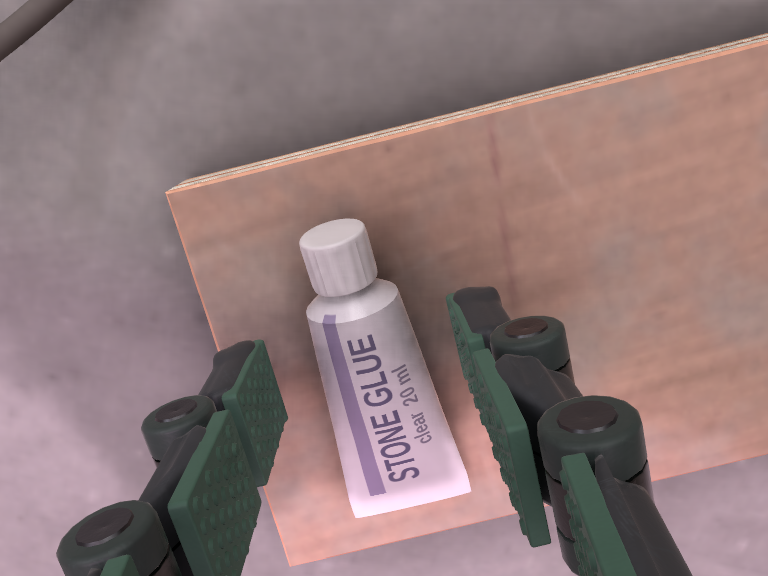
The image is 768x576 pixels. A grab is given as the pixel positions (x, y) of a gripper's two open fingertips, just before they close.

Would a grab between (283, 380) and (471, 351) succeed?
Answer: Yes

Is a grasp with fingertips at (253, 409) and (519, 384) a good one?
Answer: Yes

